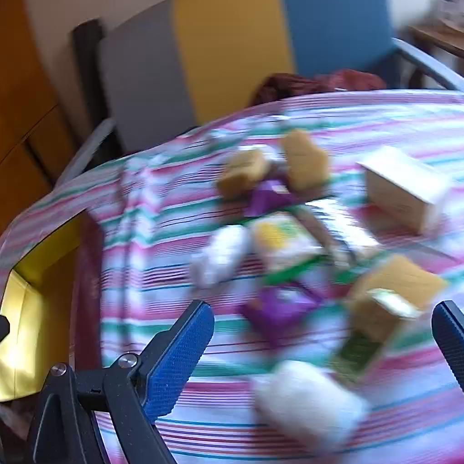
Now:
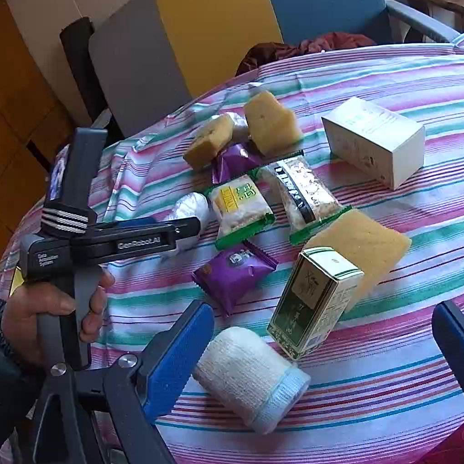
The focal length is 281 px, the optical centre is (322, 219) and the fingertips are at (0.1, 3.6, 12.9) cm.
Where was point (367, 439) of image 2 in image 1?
[416, 453]
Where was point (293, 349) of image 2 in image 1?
[354, 379]
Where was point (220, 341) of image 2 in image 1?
[282, 373]
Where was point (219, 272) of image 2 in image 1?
[269, 307]
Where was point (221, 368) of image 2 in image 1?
[286, 399]
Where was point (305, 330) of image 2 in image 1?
[367, 362]
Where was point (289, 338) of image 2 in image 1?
[353, 369]
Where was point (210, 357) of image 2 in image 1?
[274, 390]
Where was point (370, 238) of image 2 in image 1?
[415, 281]
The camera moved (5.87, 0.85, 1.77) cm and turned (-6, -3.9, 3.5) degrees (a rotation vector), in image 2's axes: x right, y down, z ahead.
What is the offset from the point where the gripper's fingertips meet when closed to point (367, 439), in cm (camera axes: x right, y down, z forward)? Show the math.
In image 1: (416, 453)
Lens distortion: too large to triangulate
Estimated depth: about 14.1 cm
Right of the camera: about 3.0 cm
Down from the camera: about 14.5 cm
Offset = (right, down, depth) - fingertips = (3.0, 14.5, 14.1) - (0.1, 3.6, 12.9) = (2.9, 10.9, 1.2) cm
Would the fingertips close on that exact spot? no
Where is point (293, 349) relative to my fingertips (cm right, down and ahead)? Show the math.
In image 1: (354, 379)
Lens distortion: too large to triangulate
Estimated depth: about 16.7 cm
Right of the camera: about -1.8 cm
Down from the camera: about 8.4 cm
Offset = (right, down, depth) - fingertips = (-1.8, 8.4, 16.7) - (0.1, 3.6, 12.9) = (-1.9, 4.8, 3.8) cm
Would the fingertips close on that exact spot? no
